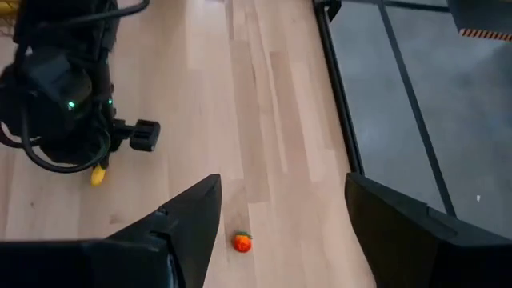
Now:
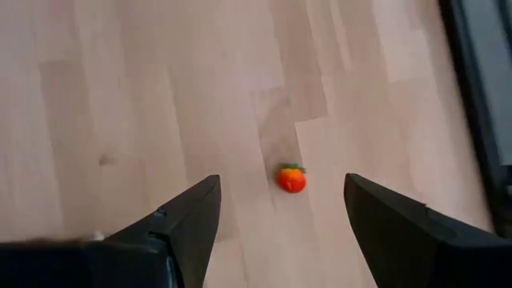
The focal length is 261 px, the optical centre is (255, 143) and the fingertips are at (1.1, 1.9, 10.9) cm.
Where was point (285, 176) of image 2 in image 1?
[237, 240]
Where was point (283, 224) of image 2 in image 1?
[234, 276]
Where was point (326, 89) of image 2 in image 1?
[270, 183]
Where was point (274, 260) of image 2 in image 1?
out of view
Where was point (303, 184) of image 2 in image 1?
[249, 247]
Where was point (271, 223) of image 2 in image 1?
[225, 275]
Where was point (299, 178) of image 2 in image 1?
[247, 243]
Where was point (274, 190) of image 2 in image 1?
[230, 250]
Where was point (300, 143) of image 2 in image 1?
[250, 218]
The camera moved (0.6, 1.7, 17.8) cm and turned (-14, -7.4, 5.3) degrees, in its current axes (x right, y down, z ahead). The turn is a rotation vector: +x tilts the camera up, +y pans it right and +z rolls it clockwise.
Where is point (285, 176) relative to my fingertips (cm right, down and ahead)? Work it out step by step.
Match in image 1: (237, 240)
Lens distortion: small
Without the rotation = (237, 240) rotated by (14, 7.4, -5.3) degrees = (277, 172)
Parallax in x = 277 - 285 = -8 px, too small to triangulate
Depth by eye ≈ 30.3 cm
Right of the camera = (x - centre x) × depth / focal length = (285 - 255) × 30.3 / 261 = 3.5 cm
Down from the camera = (y - centre y) × depth / focal length = (176 - 143) × 30.3 / 261 = 3.8 cm
Offset = (right, down, depth) - fingertips = (3.5, 3.8, 30.3) - (1.1, 1.9, 10.9) = (2.4, 1.9, 19.4) cm
Is that point where the fingertips would close? no
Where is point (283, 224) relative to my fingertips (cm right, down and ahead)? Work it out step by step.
Match in image 1: (234, 276)
Lens distortion: small, but the shift is too small to rely on once the turn is undone
Depth by eye ≈ 32.4 cm
Right of the camera = (x - centre x) × depth / focal length = (283 - 255) × 32.4 / 261 = 3.5 cm
Down from the camera = (y - centre y) × depth / focal length = (224 - 143) × 32.4 / 261 = 10.1 cm
Offset = (right, down, depth) - fingertips = (3.5, 10.1, 32.4) - (1.1, 1.9, 10.9) = (2.4, 8.2, 21.5) cm
Is that point where the fingertips would close? no
